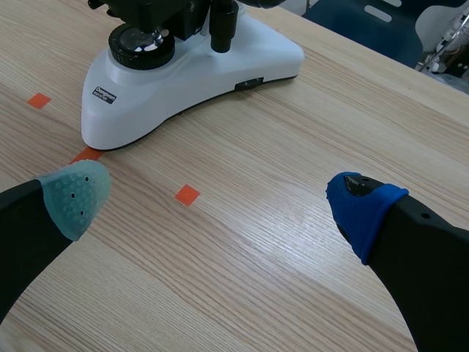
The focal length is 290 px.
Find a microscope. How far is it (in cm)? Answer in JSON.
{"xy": [179, 54], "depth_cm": 30.2}
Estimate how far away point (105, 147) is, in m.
0.296
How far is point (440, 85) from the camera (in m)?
0.460
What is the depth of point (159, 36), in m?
0.281
